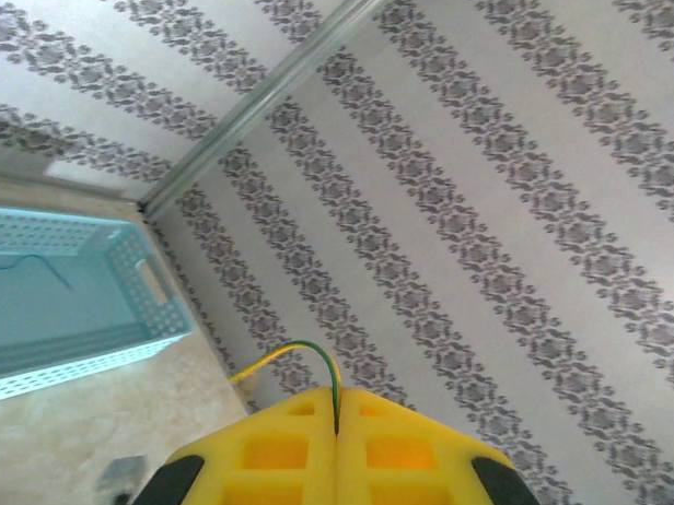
<question>What's the range from the camera to the spot at x=476, y=10 (cm)? Roughly is fine. Spell it out.</question>
<answer>seventy centimetres</answer>
<question>Camera distance of the spot at x=104, y=353 (cm)? Roughly is fine. Spell it out.</question>
<answer>forty-nine centimetres</answer>
<question>what is distance of the spot at x=358, y=19 to the camera
In cm, please. Roughly is fine. Spell it out.</question>
<answer>seventy-six centimetres</answer>
<question>I need to know which of the spot at x=484, y=134 and the spot at x=292, y=152 is farther from the camera.</question>
<answer>the spot at x=292, y=152</answer>
<question>Which lies at a shorter distance from the camera: the spot at x=405, y=114 or the spot at x=568, y=225?</question>
<answer>the spot at x=568, y=225</answer>
<question>how far is it the spot at x=568, y=225 to the spot at x=292, y=152
In cm, please. Roughly is fine. Spell it out.</question>
<answer>forty-nine centimetres</answer>
